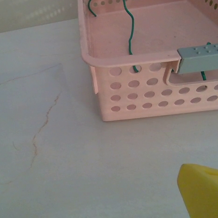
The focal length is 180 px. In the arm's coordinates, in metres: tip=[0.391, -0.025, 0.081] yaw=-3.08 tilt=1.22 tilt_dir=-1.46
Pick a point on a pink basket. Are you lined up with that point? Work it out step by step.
Pink basket: pixel (139, 94)
Going straight down, the gripper lands at: (97, 210)
Offset right in the image ≈ 0.044 m
Offset up in the image ≈ 0.075 m
Image right, in the arm's axes = (cos(yaw), sin(yaw)) = (cos(-3.08), sin(-3.08)) = (-0.998, -0.062)
Image up, in the arm's axes = (-sin(yaw), cos(yaw)) = (0.062, -0.998)
Move = offset right × image right + offset up × image up = 0.044 × (-0.998, -0.062) + 0.075 × (0.062, -0.998) = (-0.039, -0.078) m
New position = tip + move = (0.391, -0.025) + (-0.039, -0.078) = (0.352, -0.103) m
Length of the move = √((-0.039)² + (-0.078)²) = 0.087 m
Lined up (within 0.02 m)? 0.087 ≥ 0.02, so no
